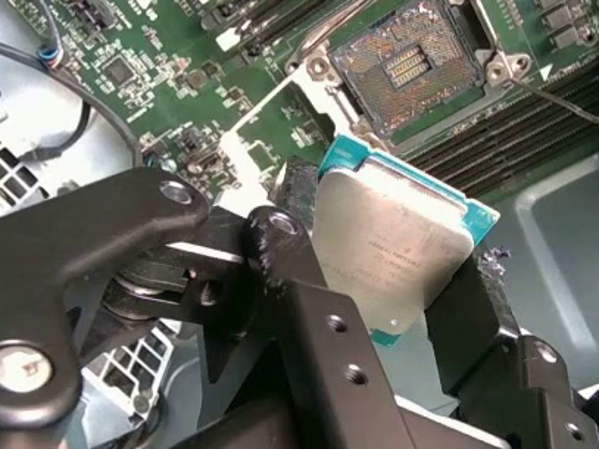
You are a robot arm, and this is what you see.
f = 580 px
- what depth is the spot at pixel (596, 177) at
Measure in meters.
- 0.290 m
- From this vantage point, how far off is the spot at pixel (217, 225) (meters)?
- 0.116 m
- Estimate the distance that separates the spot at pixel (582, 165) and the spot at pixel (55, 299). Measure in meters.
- 0.291 m
